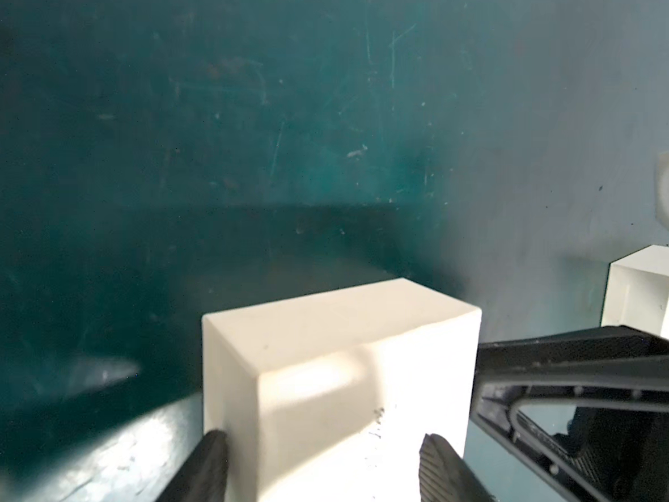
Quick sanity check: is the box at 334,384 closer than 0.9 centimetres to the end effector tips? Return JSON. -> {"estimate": false}
